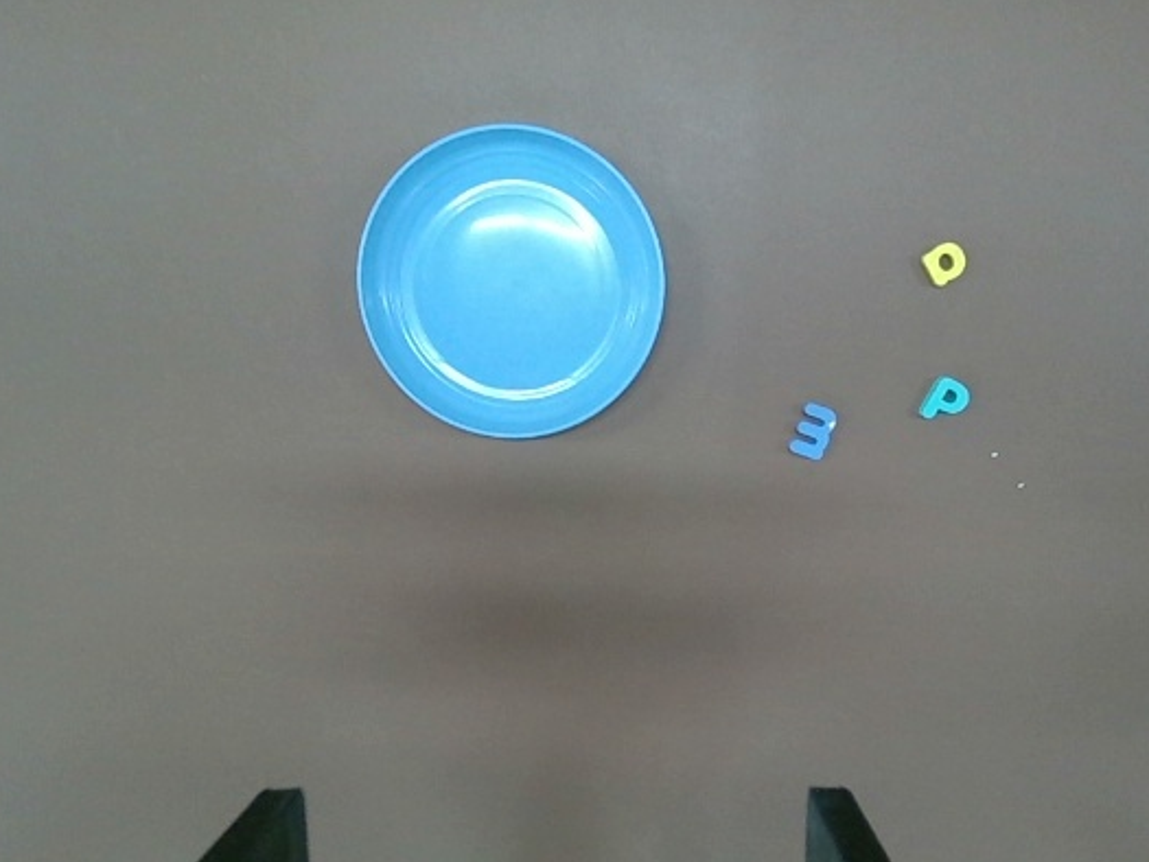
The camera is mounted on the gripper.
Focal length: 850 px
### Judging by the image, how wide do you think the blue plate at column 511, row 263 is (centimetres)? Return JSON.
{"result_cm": 19.6}

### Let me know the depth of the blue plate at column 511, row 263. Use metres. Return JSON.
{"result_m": 0.562}

